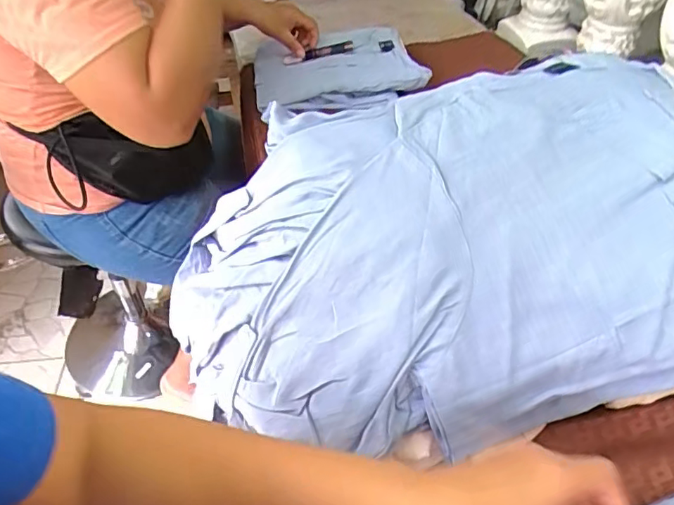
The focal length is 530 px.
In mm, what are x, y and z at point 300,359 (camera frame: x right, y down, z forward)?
(-30, 88, 433)

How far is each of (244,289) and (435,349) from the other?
0.562ft

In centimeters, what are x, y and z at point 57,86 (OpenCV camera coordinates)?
(-34.7, -20.5, 65.7)

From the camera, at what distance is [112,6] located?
60.0cm

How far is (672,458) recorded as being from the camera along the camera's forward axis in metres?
0.453

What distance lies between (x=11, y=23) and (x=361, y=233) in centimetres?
48.1

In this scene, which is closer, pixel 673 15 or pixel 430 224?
pixel 430 224

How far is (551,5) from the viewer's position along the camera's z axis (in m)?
1.065

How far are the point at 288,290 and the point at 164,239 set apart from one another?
0.483 m

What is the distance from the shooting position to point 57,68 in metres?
0.622

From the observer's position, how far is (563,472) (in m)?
0.304

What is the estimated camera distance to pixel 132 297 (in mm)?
1345

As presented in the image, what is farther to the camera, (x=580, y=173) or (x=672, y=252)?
(x=580, y=173)

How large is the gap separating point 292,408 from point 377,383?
0.265 feet

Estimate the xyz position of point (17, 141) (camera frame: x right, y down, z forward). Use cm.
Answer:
(-46.1, -16.1, 76.4)

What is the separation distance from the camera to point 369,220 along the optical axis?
1.411ft

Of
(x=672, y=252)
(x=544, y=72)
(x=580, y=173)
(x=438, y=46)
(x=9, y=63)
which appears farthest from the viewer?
(x=438, y=46)

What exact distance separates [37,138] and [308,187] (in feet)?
1.628

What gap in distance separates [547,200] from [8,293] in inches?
58.27

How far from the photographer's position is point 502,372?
405 millimetres

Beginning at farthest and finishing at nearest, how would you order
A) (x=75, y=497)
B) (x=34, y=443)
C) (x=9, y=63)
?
(x=9, y=63)
(x=75, y=497)
(x=34, y=443)

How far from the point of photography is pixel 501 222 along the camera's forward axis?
0.424 m

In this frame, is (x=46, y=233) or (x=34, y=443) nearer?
(x=34, y=443)
